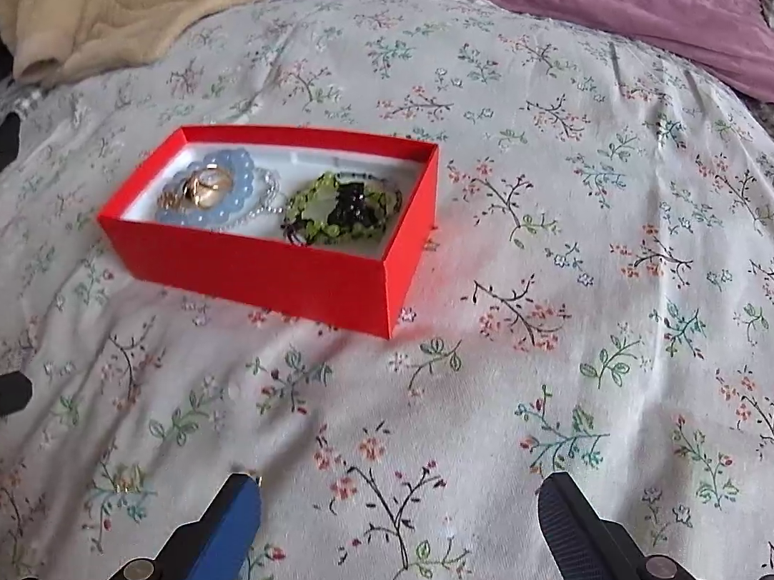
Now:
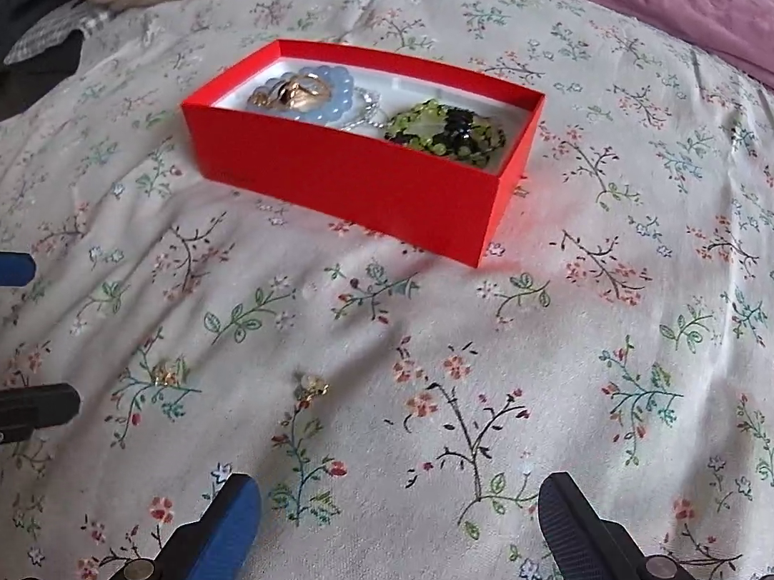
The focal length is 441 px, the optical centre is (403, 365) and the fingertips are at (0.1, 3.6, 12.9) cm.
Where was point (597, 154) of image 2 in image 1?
[509, 186]
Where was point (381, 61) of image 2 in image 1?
[279, 136]
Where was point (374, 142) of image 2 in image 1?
[265, 241]
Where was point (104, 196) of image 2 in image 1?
[49, 308]
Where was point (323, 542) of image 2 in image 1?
out of view
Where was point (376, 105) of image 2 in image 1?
[275, 187]
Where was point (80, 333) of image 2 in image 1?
[49, 447]
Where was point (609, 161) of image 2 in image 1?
[522, 191]
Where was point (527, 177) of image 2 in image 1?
[438, 227]
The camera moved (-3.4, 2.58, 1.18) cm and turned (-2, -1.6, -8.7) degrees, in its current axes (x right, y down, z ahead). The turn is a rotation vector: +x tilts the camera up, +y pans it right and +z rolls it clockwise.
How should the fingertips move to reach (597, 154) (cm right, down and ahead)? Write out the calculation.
Same point in image 1: (509, 186)
Lens distortion: too large to triangulate
Estimated depth: about 24.8 cm
Right of the camera: about 12.9 cm
Down from the camera: about -14.0 cm
From the fingertips = (right, down, depth) - fingertips = (12.9, -14.0, 24.8) - (0.1, 3.6, 12.9) = (12.8, -17.6, 11.9) cm
Would the fingertips close on that exact spot? no
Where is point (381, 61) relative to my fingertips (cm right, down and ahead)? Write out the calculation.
Same point in image 1: (279, 136)
Lens distortion: too large to triangulate
Estimated depth: about 21.8 cm
Right of the camera: about -1.3 cm
Down from the camera: about -18.2 cm
From the fingertips = (right, down, depth) - fingertips = (-1.3, -18.2, 21.8) - (0.1, 3.6, 12.9) = (-1.4, -21.8, 8.9) cm
Would the fingertips close on that exact spot? no
